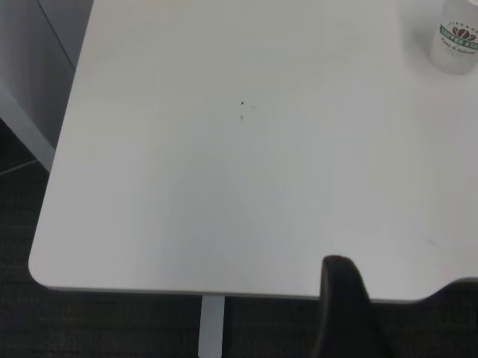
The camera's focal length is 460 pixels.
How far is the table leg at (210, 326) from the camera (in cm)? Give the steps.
Actual span ≈ 6.3 cm
Endpoints: (200, 326), (223, 327)
Span in pixels = √((223 - 200)² + (327 - 326)²) = 23 px
Distance from the camera = focal length · actual span / span in pixels = 460 · 6.3 / 23 = 126.0 cm
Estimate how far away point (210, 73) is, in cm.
58.9
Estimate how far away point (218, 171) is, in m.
0.529
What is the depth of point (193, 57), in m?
0.601
